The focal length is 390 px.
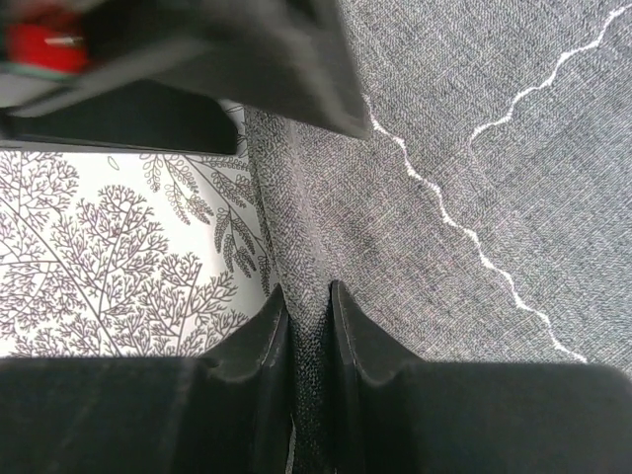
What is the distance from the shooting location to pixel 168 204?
153 mm

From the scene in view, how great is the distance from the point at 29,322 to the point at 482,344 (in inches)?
6.98

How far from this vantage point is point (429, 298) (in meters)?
0.153

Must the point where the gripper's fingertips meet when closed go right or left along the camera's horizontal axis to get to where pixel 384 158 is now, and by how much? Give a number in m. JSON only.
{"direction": "right", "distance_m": 0.028}

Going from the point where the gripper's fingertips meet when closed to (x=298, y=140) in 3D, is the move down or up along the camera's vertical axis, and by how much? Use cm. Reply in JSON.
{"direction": "up", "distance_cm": 5.7}

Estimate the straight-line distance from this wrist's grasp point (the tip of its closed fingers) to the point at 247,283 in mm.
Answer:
27

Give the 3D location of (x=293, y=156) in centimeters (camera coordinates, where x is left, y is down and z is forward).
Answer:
(0.8, -3.0, 13.7)

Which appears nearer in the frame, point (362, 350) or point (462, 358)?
point (362, 350)

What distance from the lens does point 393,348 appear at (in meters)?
0.085

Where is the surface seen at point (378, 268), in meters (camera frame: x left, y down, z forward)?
(-0.024, 0.010, 0.151)

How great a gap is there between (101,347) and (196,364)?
136 mm

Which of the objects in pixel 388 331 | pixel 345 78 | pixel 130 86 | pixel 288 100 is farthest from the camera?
pixel 388 331

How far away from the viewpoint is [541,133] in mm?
160

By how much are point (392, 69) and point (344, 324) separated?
0.108 m

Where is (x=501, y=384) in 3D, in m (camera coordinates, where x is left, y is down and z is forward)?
(-0.016, 0.012, 0.033)

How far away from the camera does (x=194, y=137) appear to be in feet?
0.448

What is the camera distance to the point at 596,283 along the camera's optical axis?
0.161 metres

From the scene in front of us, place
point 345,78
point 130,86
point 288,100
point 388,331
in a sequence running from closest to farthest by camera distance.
point 288,100 < point 345,78 < point 130,86 < point 388,331

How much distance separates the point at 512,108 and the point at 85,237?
0.179 metres

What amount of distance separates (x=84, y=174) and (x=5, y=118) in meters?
0.058

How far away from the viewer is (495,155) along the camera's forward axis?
0.158m

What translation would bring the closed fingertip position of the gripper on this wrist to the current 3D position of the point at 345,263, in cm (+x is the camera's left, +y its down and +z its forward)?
(-1.2, -1.1, 0.0)

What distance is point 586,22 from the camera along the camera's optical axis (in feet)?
0.518

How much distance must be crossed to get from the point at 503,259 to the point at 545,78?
0.077 metres

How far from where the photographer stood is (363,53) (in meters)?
0.154

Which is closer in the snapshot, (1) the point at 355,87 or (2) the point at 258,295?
(1) the point at 355,87
